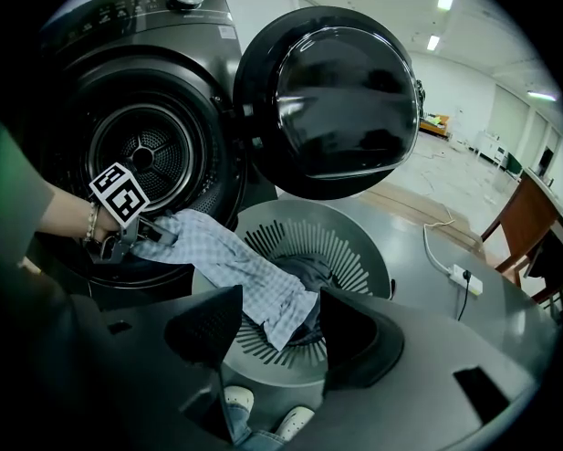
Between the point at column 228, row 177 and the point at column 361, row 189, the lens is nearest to the point at column 228, row 177.
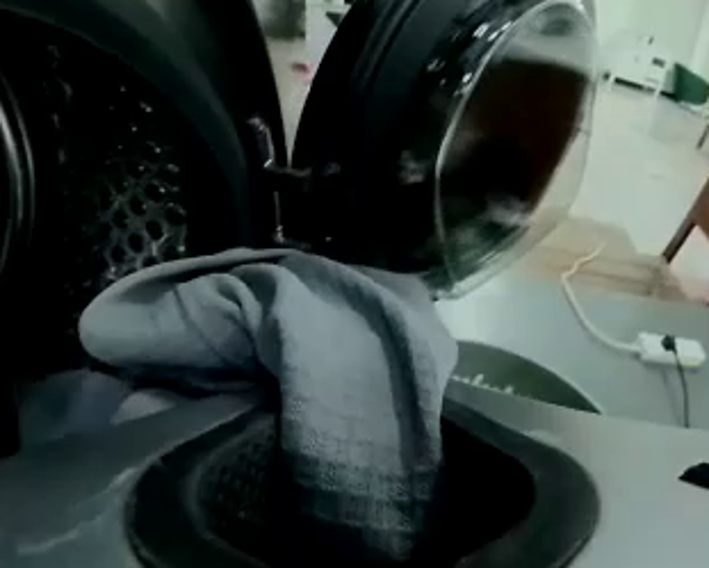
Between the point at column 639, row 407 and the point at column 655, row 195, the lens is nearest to the point at column 639, row 407.
